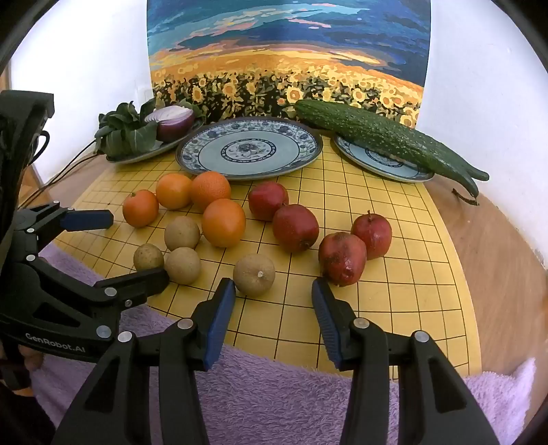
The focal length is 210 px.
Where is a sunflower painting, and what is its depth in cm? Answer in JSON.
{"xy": [238, 58], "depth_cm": 24.9}
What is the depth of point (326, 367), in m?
0.094
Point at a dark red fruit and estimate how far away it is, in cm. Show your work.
Position in the image: (295, 227)
Edge pixels: (284, 205), (306, 249)
Size in the image = sqrt((306 - 284)^2 + (249 - 205)^2) = 49 px
Real size ≈ 3.3 cm
Depth = focal length * real size / size in the image = 210 * 3.3 / 49 = 14.1 cm
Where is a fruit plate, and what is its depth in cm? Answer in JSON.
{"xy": [244, 149], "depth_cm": 24.5}
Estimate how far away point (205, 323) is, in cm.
7.6
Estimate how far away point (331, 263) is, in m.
0.114
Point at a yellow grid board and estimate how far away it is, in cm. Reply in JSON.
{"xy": [415, 288], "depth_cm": 12.4}
